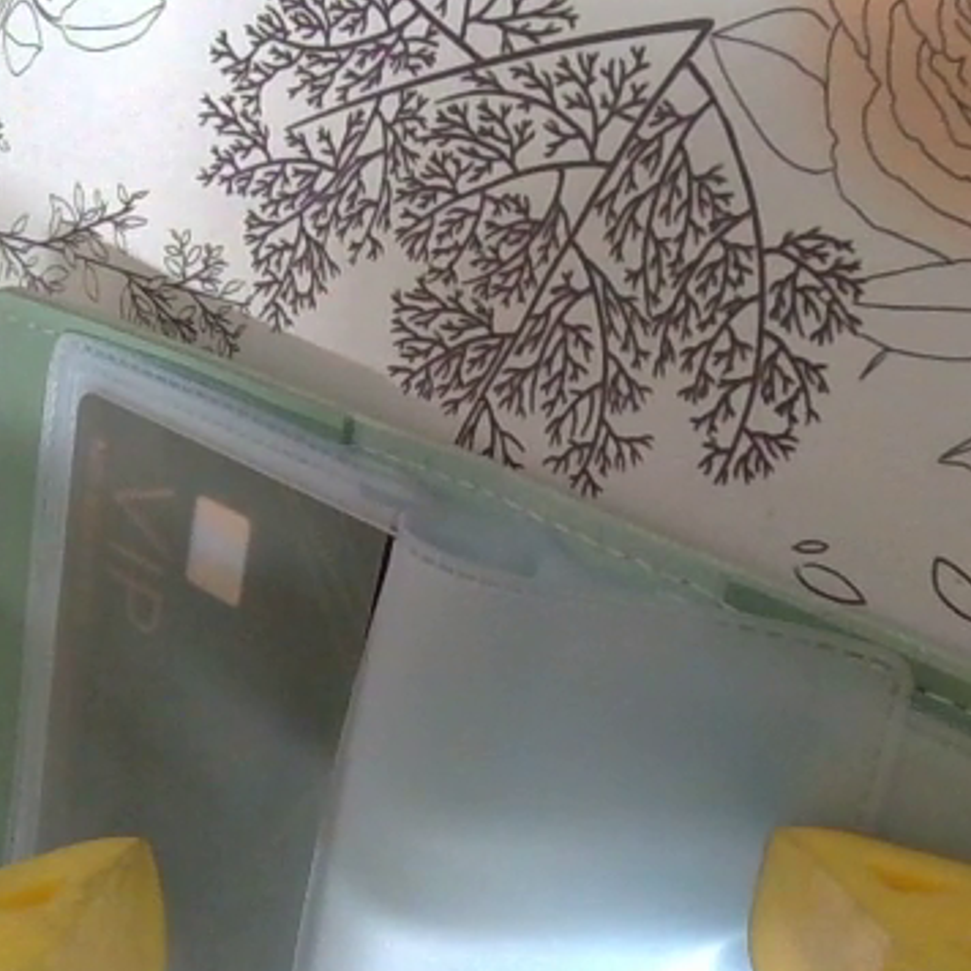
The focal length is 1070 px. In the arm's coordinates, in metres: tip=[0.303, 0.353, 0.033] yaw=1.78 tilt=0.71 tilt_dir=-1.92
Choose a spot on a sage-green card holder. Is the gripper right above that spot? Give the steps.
Sage-green card holder: at (456, 748)
Going straight down, the gripper lands at: (485, 871)
Gap right in the image ≈ -0.002 m
Gap up in the image ≈ 0.011 m
Image right, in the arm's axes = (cos(yaw), sin(yaw)) = (cos(1.78), sin(1.78)) = (-0.208, 0.978)
Image up, in the arm's axes = (-sin(yaw), cos(yaw)) = (-0.978, -0.208)
Move = gap right · image right + gap up · image up = -0.002 · (-0.208, 0.978) + 0.011 · (-0.978, -0.208) = (-0.010, -0.004) m
New position = tip + move = (0.303, 0.353) + (-0.010, -0.004) = (0.293, 0.349) m
Distance to move = √((-0.010)² + (-0.004)²) = 0.011 m
Lined up (within 0.02 m)? 0.011 < 0.02, so yes
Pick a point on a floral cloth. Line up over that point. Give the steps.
Floral cloth: at (844, 211)
Going straight down, the gripper lands at: (485, 871)
Gap right in the image ≈ 0.026 m
Gap up in the image ≈ 0.057 m
Image right, in the arm's axes = (cos(yaw), sin(yaw)) = (cos(1.78), sin(1.78)) = (-0.208, 0.978)
Image up, in the arm's axes = (-sin(yaw), cos(yaw)) = (-0.978, -0.208)
Move = gap right · image right + gap up · image up = 0.026 · (-0.208, 0.978) + 0.057 · (-0.978, -0.208) = (-0.061, 0.014) m
New position = tip + move = (0.303, 0.353) + (-0.061, 0.014) = (0.242, 0.367) m
Distance to move = √((-0.061)² + 0.014²) = 0.063 m
Already lined up (within 0.02 m)? 0.063 ≥ 0.02, so no
